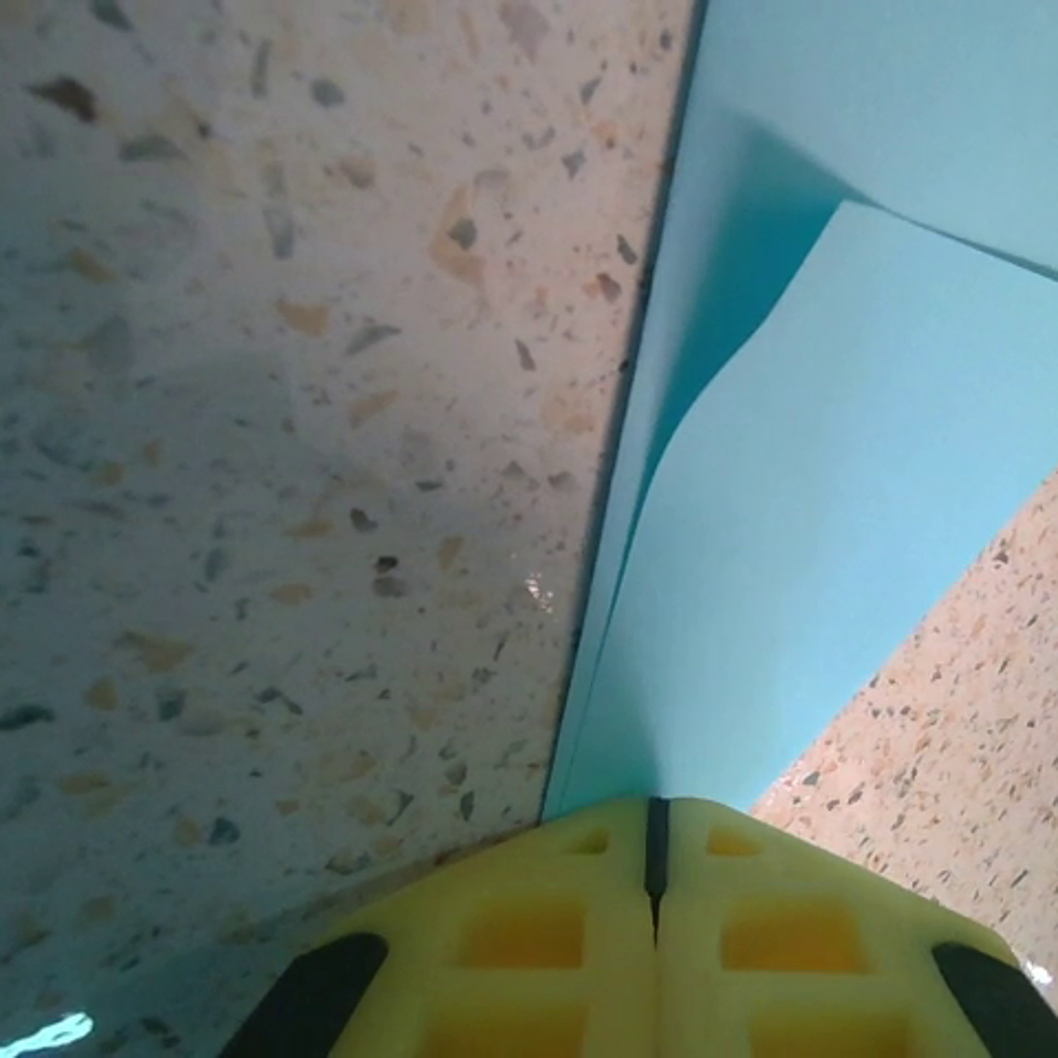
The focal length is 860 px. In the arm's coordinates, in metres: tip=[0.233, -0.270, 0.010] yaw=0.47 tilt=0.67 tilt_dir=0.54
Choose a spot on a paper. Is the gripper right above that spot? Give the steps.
Paper: at (818, 468)
Spot straight below the gripper: (644, 830)
Gap right in the image ≈ 0.023 m
Gap up in the image ≈ 0.038 m
Image right, in the arm's axes = (cos(yaw), sin(yaw)) = (cos(0.47), sin(0.47)) = (0.892, 0.453)
Image up, in the arm's axes = (-sin(yaw), cos(yaw)) = (-0.453, 0.892)
Move = gap right · image right + gap up · image up = 0.023 · (0.892, 0.453) + 0.038 · (-0.453, 0.892) = (0.003, 0.044) m
New position = tip + move = (0.233, -0.270) + (0.003, 0.044) = (0.236, -0.226) m
Distance to move = √(0.003² + 0.044²) = 0.044 m
Lined up (within 0.02 m)? 0.044 ≥ 0.02, so no
